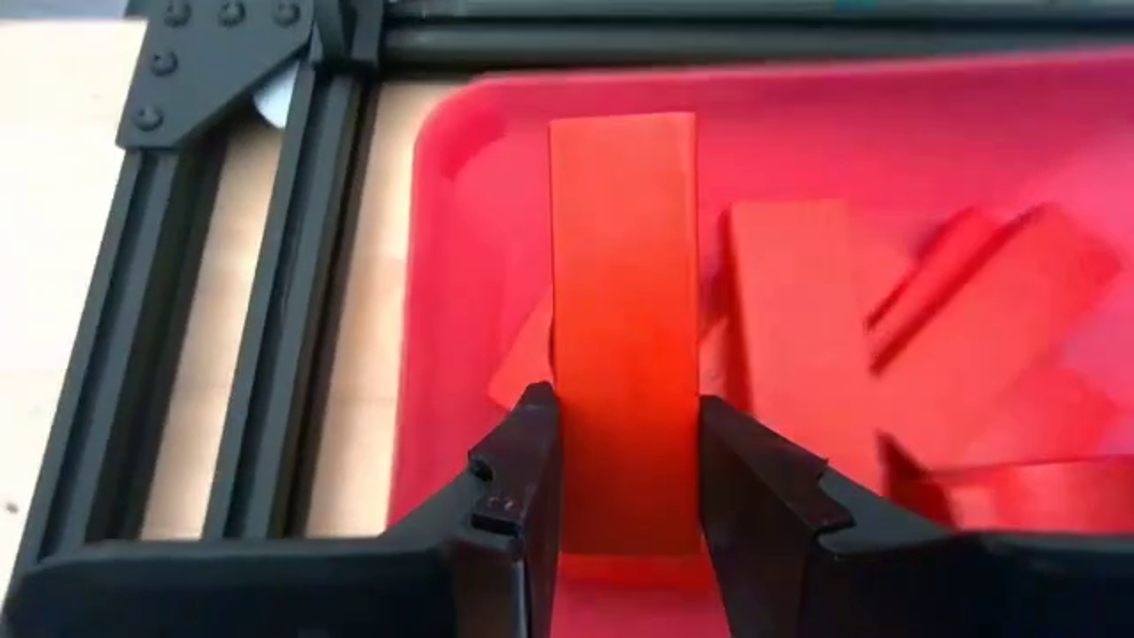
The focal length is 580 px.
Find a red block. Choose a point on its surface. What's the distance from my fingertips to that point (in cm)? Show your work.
Where the fingertips would meet: pixel (625, 425), depth ≈ 11.0 cm
Red block: pixel (621, 337), depth ≈ 9.4 cm
Forward = object depth − fingertip depth = 9.4 − 11.0 = -1.6 cm
Right of the fingertips ≈ -0.2 cm
Down from the fingertips ≈ -1.7 cm
Distance = √(forward² + right² + down²) = √((-1.6)² + (-0.2)² + (-1.7)²) = 2.3 cm
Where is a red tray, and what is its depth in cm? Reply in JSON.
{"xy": [833, 107], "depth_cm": 13.1}
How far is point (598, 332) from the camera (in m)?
0.095
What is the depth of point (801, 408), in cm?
13.1
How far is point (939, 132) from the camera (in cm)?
13.4
